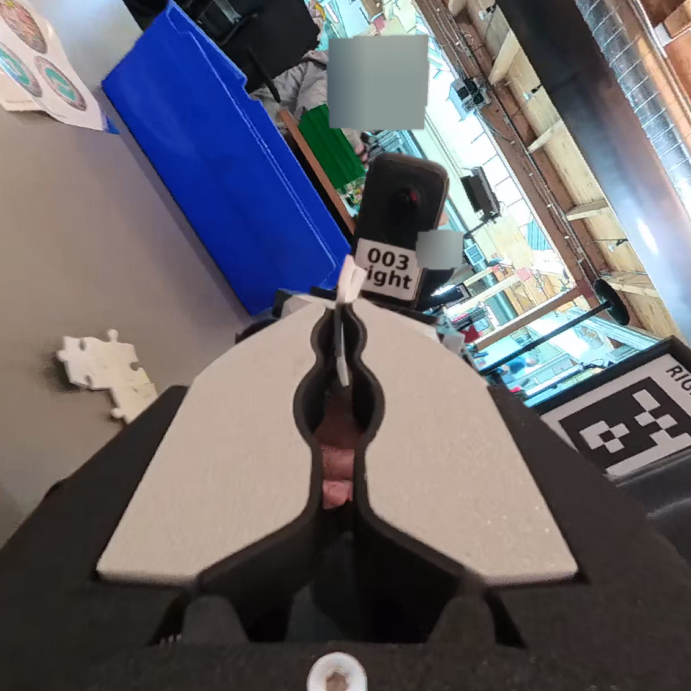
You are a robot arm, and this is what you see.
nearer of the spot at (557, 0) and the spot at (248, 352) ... the spot at (248, 352)
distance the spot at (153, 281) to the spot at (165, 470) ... 312 mm
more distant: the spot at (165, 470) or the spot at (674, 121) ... the spot at (674, 121)
